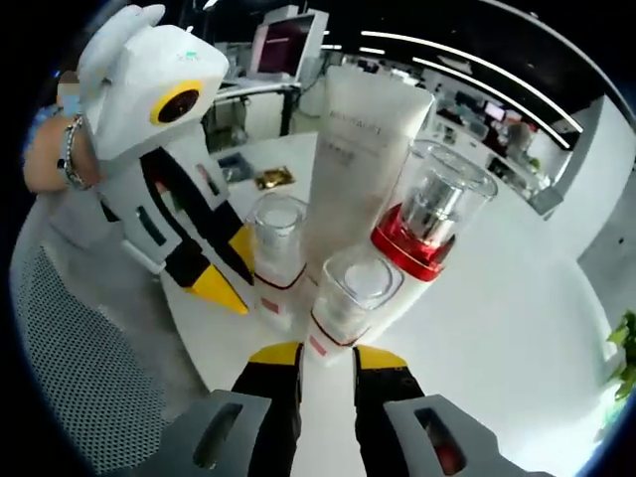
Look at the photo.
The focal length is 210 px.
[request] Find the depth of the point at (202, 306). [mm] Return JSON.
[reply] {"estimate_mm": 172}
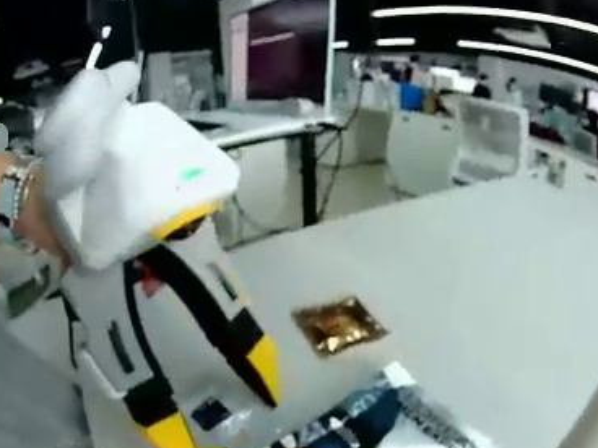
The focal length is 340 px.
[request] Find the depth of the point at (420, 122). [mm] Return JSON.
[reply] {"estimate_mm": 2605}
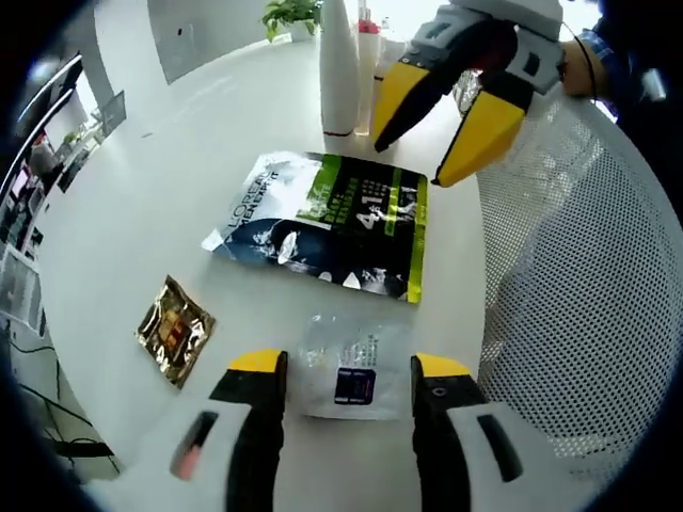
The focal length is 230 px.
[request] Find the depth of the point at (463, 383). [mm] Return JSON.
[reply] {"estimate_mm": 71}
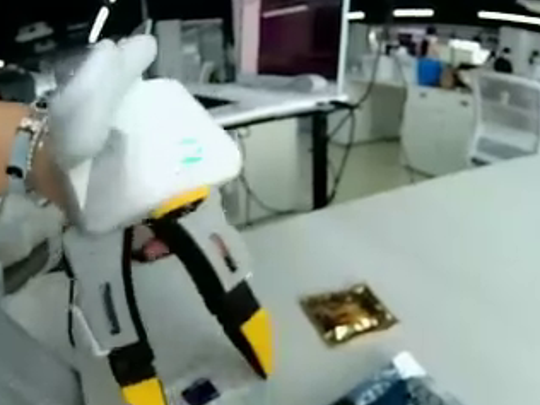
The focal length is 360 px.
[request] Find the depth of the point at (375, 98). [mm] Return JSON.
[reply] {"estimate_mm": 3507}
